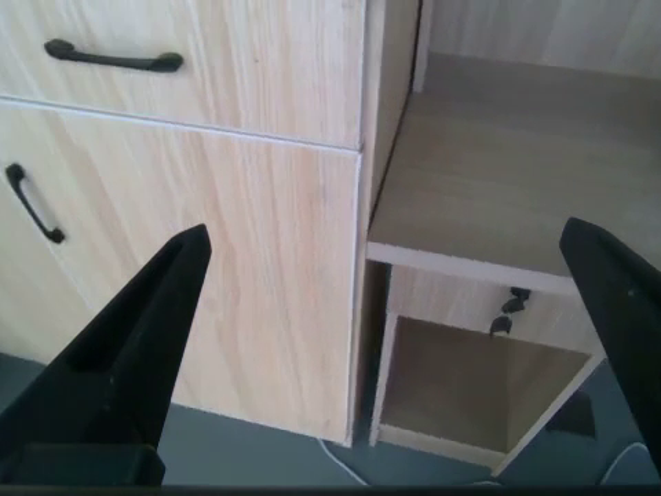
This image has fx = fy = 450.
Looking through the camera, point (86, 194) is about 24.3in away.
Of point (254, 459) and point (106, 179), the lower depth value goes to point (106, 179).
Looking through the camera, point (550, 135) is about 24.6in away.
